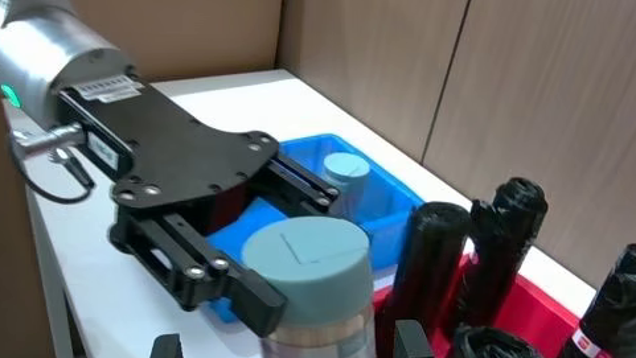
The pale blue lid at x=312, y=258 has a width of 4 centimeters.
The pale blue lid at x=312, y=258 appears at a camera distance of 19 centimeters.
